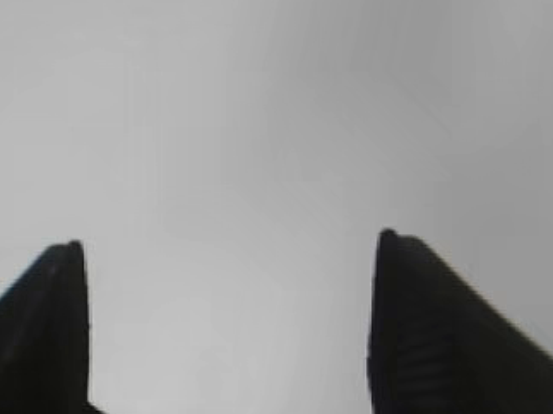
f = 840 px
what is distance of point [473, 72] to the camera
0.377m

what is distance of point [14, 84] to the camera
0.375m

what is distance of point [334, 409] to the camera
0.364m

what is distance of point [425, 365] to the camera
0.099m

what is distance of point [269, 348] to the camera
0.366m

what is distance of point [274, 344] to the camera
0.366m

